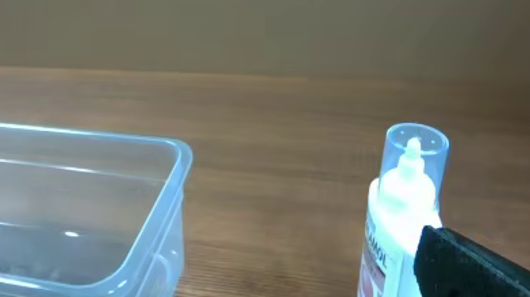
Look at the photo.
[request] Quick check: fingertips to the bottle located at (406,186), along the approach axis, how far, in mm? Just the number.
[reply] 110
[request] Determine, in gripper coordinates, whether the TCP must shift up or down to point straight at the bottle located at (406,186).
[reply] down
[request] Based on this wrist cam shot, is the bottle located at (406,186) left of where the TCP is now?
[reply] no
